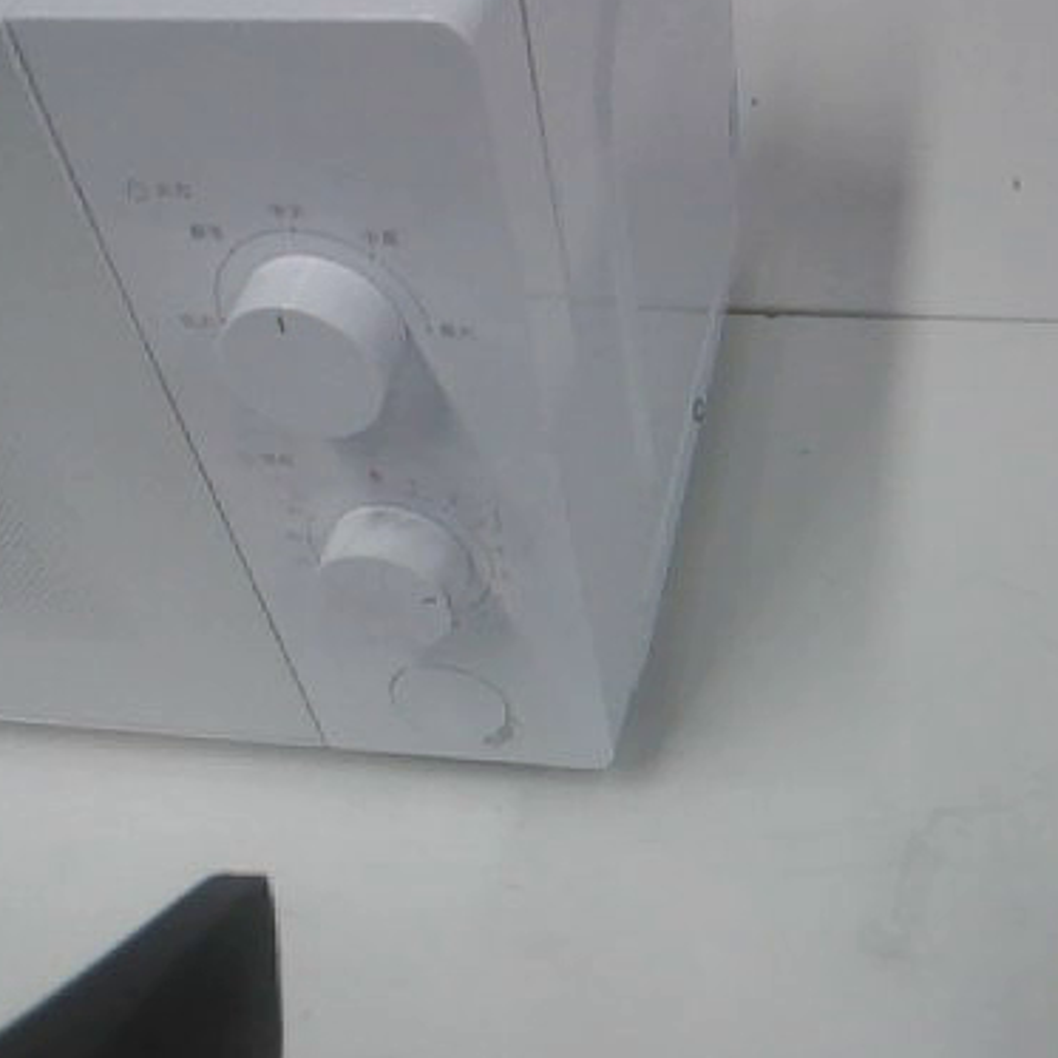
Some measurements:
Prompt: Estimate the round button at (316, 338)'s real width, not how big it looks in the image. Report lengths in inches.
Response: 1.4

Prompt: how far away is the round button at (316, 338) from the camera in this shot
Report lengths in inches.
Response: 11.7

